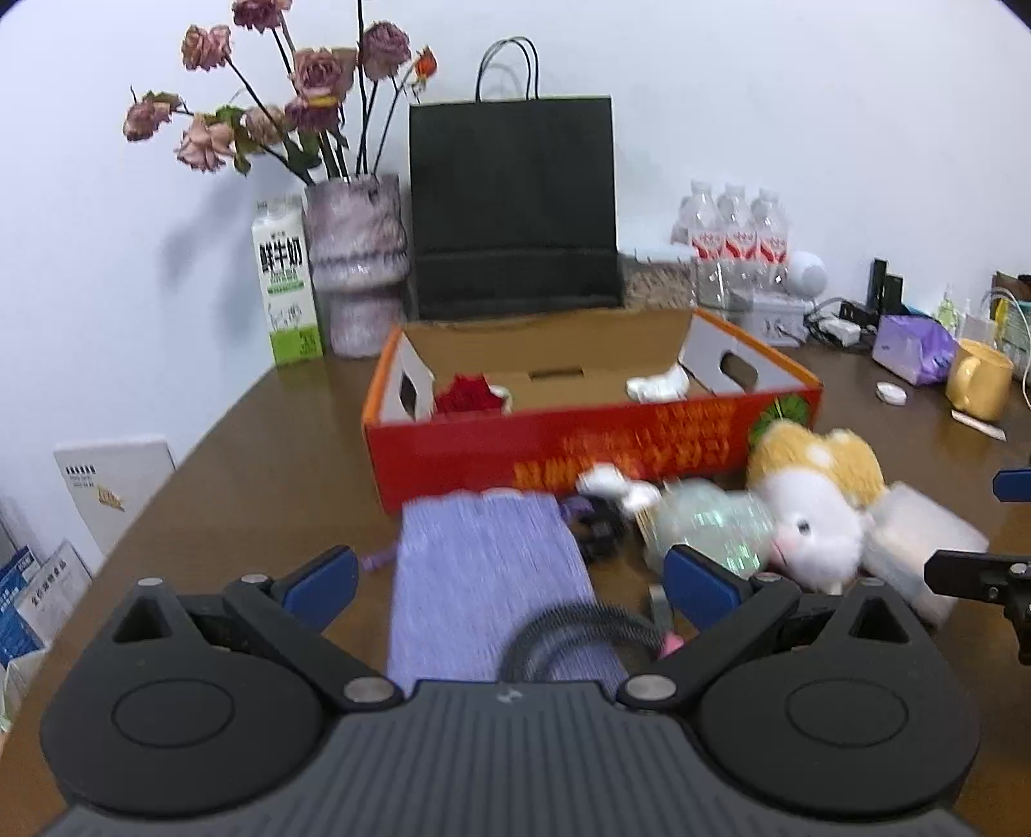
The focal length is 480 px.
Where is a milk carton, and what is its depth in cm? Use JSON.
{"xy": [287, 283], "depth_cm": 58.6}
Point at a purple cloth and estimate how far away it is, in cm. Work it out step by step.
Pixel: (489, 572)
Edge pixels: (392, 595), (588, 577)
Size in the image = √((588 - 392)² + (595 - 577)²) = 197 px
Physical size ≈ 9.6 cm
Distance = focal length · physical size / size in the image = 480 · 9.6 / 197 = 23.4 cm
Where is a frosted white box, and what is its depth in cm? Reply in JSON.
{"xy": [914, 548], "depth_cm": 19.8}
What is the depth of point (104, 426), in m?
0.767
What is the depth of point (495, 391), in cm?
45.2
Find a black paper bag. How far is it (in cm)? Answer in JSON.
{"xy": [511, 206], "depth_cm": 55.2}
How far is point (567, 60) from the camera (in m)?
0.545
